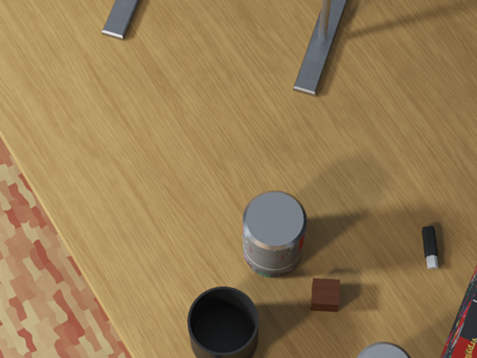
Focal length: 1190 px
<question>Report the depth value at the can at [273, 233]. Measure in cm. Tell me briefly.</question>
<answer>Depth: 136 centimetres.</answer>
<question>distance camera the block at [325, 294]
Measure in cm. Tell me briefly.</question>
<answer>Close to 141 centimetres.</answer>
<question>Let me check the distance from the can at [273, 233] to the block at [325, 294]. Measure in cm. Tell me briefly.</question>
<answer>I'd say 11 centimetres.</answer>
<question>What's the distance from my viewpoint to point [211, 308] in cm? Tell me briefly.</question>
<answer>Roughly 143 centimetres.</answer>
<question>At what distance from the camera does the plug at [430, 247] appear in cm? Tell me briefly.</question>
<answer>Estimated at 145 centimetres.</answer>
